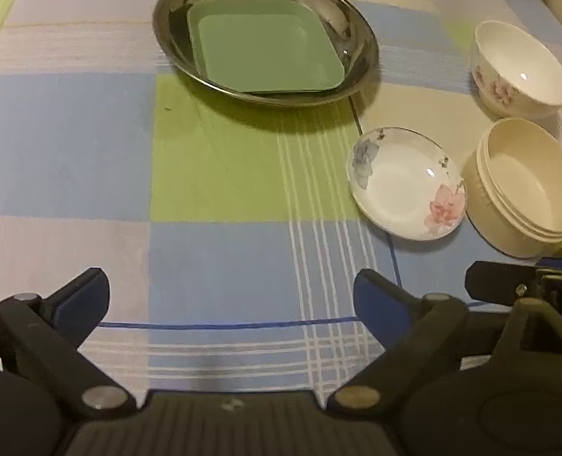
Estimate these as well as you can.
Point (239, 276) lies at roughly 0.284 m from the camera.
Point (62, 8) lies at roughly 0.367 m from the camera.
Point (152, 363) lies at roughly 0.247 m from the camera.
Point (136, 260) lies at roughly 0.274 m from the camera.
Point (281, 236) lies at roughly 0.304 m from the camera.
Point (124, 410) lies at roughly 0.059 m from the camera.
